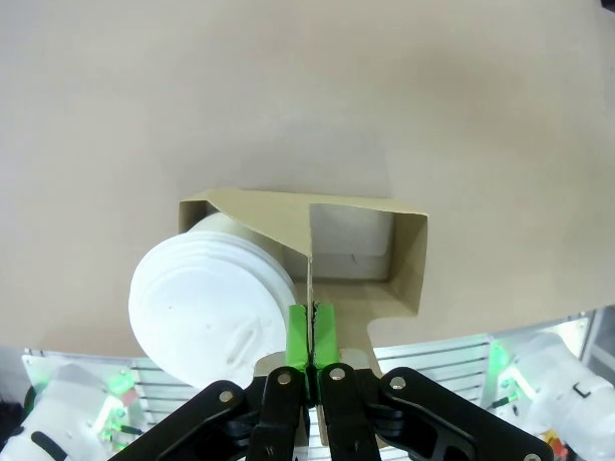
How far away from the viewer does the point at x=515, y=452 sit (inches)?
Roughly 2.6 inches.
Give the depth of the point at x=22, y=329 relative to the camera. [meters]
Its depth is about 0.342 meters.
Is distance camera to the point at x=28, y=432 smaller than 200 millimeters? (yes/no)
no
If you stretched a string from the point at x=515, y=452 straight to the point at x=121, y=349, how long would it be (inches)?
The distance is about 15.6 inches.
